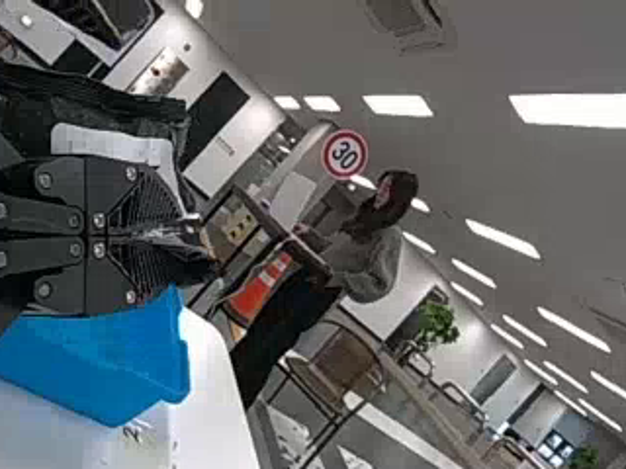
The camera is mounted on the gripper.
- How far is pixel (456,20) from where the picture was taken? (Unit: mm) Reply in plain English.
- Pixel (456,20) has a depth from the camera of 2714 mm.
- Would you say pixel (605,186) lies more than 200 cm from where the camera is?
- Yes.
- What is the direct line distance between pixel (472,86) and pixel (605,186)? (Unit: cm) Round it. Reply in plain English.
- The straight-line distance between pixel (472,86) and pixel (605,186) is 117 cm.
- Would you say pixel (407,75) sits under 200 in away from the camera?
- Yes.
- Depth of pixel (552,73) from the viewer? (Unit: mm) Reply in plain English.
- The depth of pixel (552,73) is 2487 mm.
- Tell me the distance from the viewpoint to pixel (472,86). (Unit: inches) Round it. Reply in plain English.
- Measured from the camera, pixel (472,86) is 124 in away.
